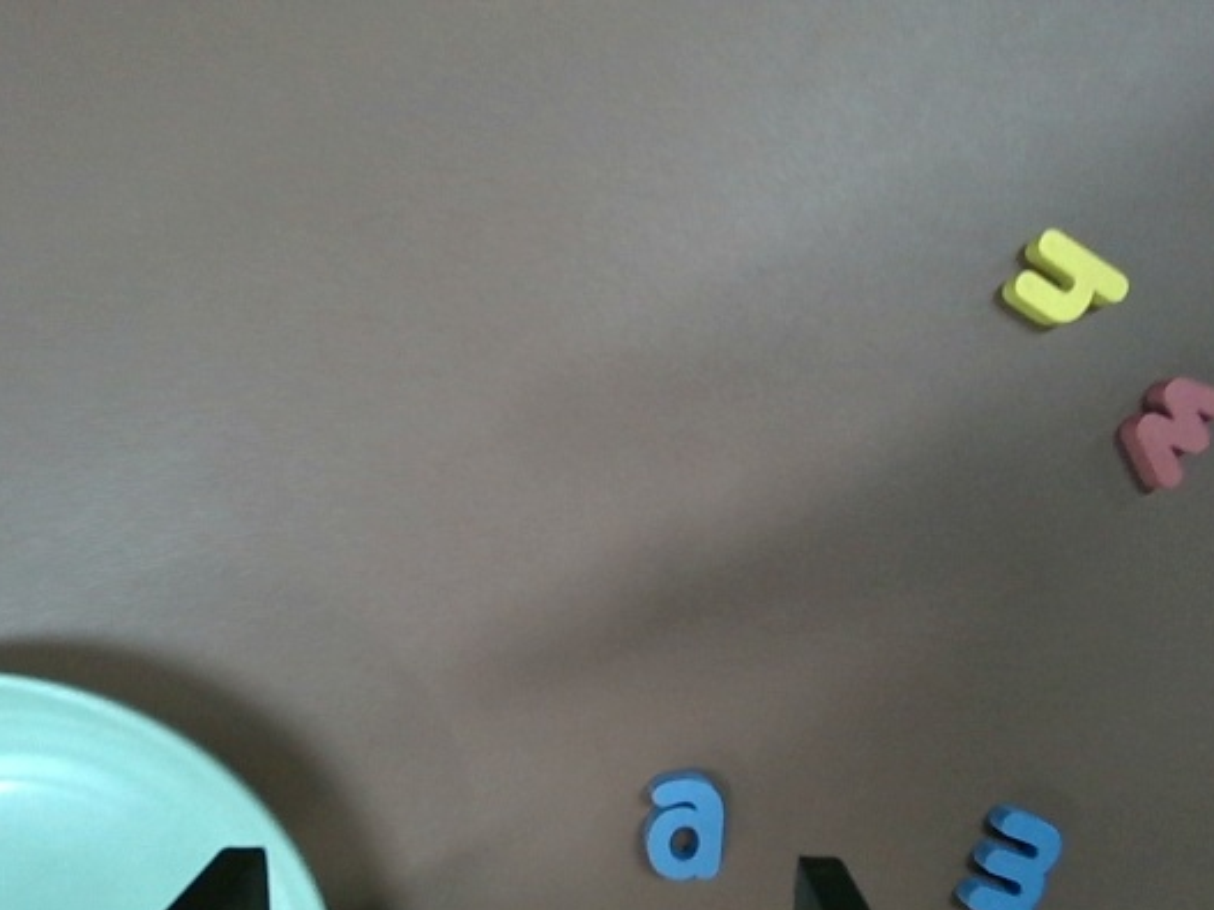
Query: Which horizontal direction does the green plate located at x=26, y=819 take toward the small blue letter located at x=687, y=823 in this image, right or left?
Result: right
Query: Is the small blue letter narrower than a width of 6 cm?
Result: Yes
